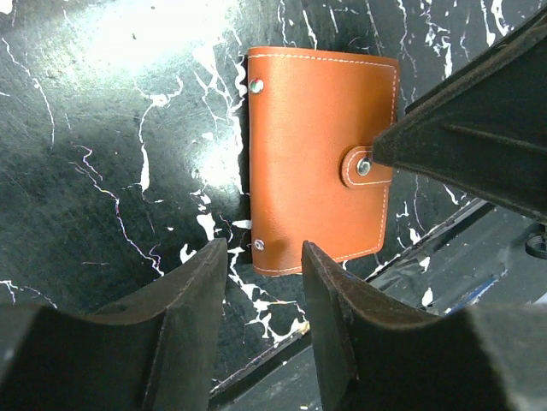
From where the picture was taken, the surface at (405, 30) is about 18.4 cm away.
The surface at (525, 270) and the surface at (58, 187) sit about 36.2 cm from each other.
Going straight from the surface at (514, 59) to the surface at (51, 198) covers 17.4 cm.
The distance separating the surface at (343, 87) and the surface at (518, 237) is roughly 23.5 cm.
